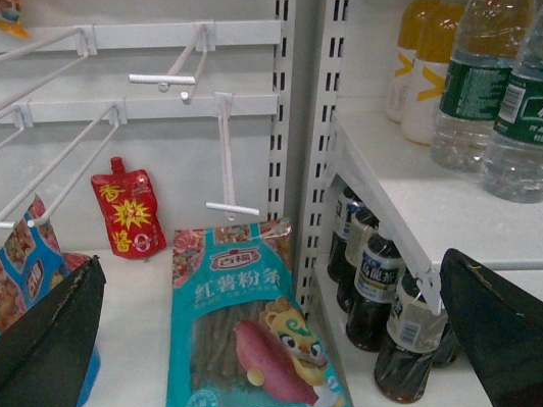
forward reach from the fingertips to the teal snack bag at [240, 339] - 25.3 cm
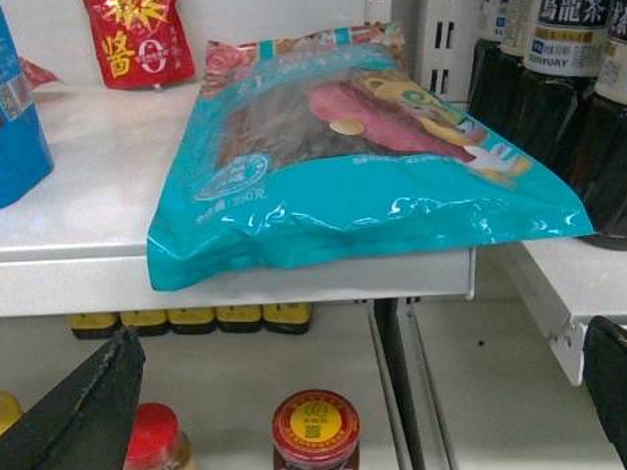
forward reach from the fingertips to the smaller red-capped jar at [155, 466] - 19.7 cm
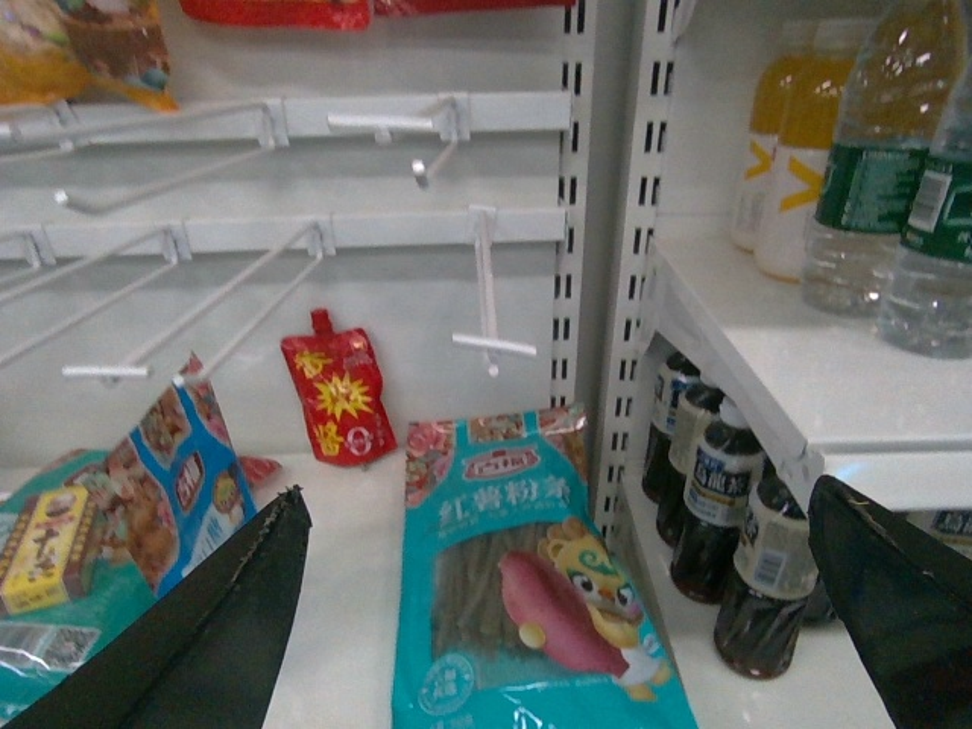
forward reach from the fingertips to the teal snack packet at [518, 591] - 24.2 cm
